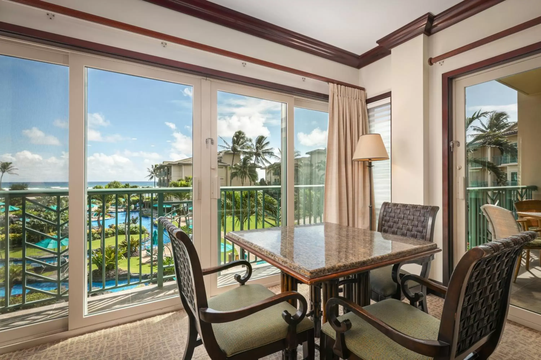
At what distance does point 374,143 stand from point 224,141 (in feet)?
5.10

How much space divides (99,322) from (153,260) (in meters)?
0.65

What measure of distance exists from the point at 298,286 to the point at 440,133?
2125 mm

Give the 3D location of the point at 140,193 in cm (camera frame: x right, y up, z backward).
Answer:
(-120, -12, -249)

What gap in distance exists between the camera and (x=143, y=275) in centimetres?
262

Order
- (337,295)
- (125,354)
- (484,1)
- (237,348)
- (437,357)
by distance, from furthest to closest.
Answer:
(484,1) > (125,354) > (337,295) > (237,348) > (437,357)

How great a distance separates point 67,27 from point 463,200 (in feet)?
12.0

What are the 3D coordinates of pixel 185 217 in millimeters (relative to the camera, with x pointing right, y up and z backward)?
(-809, -356, -2574)

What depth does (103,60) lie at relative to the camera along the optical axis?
7.00 feet

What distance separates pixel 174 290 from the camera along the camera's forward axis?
2.59m

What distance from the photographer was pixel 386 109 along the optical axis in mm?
3342

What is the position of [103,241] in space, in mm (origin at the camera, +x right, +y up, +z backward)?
(-1492, -550, -2406)

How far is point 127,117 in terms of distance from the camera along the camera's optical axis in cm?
233

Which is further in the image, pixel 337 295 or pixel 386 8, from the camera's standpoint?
pixel 386 8

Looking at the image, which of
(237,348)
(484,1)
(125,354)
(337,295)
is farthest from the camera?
(484,1)

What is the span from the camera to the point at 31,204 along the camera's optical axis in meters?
1.98

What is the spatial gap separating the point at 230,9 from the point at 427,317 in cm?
279

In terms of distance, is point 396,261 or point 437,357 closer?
point 437,357

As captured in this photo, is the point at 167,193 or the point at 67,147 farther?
the point at 167,193

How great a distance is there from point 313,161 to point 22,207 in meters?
2.76

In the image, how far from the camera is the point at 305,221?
10.8 feet

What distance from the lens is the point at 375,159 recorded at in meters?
2.92

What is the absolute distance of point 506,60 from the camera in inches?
89.3
